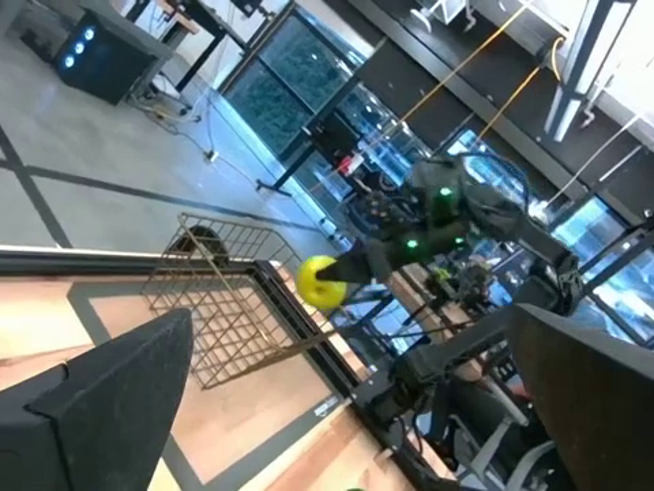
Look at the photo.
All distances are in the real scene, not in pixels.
- Let me check the distance from pixel x=198, y=74 to pixel x=304, y=116. A rough figure will do.
- Around 1.2 m
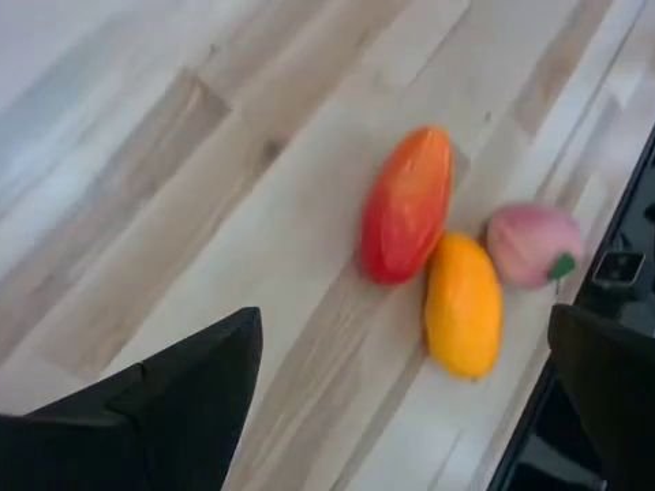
- Let me check the distance from pixel x=247, y=169 to pixel x=560, y=203. A rough figure will do.
- Around 0.3 m
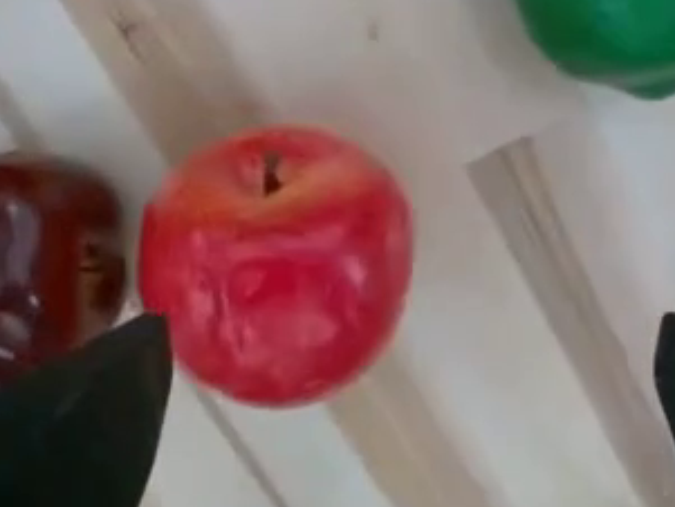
- Let me check the distance from pixel x=205, y=288 to pixel x=577, y=472. A rough figure will do.
- Around 0.2 m
